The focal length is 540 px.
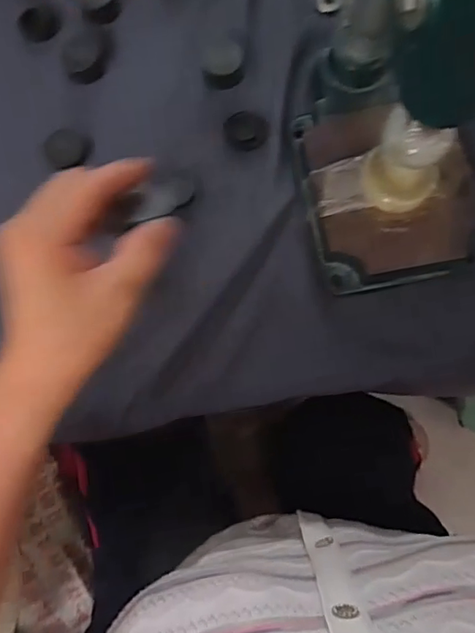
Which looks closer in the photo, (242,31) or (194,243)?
(194,243)

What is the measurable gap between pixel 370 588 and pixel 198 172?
30.3 centimetres

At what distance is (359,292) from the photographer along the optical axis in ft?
1.28

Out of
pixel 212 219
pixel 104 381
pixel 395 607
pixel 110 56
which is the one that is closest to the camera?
pixel 395 607

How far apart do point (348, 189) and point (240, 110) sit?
120 millimetres

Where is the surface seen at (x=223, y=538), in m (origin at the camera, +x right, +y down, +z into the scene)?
(-0.012, 0.172, 0.414)

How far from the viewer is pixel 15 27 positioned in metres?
0.45

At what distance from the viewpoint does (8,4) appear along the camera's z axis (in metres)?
0.45

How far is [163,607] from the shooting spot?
27.4 centimetres

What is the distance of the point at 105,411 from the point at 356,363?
0.18 meters

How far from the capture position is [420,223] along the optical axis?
37.6 cm

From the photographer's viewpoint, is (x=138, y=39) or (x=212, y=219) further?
(x=138, y=39)

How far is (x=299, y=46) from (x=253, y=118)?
0.239 feet

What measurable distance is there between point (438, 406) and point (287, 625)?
66.3 centimetres

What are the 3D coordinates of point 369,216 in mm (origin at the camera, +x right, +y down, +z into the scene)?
(91, -69, 379)

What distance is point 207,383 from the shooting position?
37.4 centimetres

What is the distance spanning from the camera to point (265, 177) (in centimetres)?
41.3

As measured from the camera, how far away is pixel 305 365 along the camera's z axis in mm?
383

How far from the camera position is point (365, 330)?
15.32 inches

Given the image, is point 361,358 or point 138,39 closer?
point 361,358

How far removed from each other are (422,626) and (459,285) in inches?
9.07

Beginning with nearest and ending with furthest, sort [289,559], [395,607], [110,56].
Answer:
[395,607] < [289,559] < [110,56]

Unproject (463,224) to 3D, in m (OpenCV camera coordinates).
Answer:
(0.157, -0.064, 0.384)
